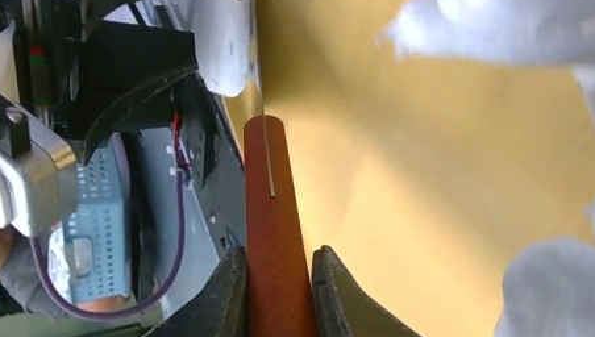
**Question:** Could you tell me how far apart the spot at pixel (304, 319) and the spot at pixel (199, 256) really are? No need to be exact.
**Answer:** I'd say 45 centimeters.

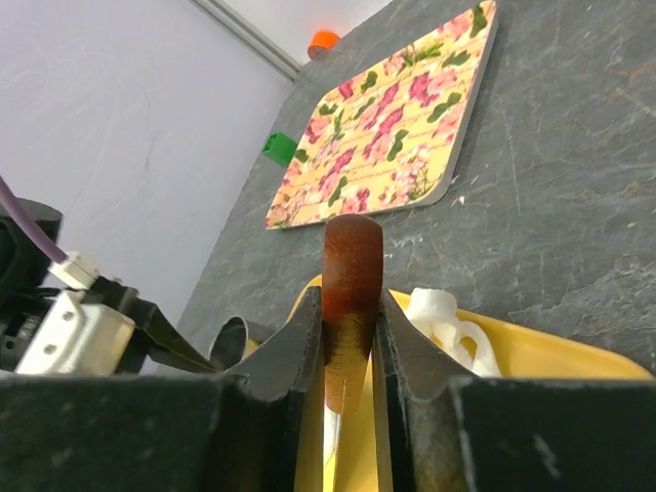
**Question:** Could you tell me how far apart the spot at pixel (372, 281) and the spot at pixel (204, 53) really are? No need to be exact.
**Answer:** I'd say 83 centimeters.

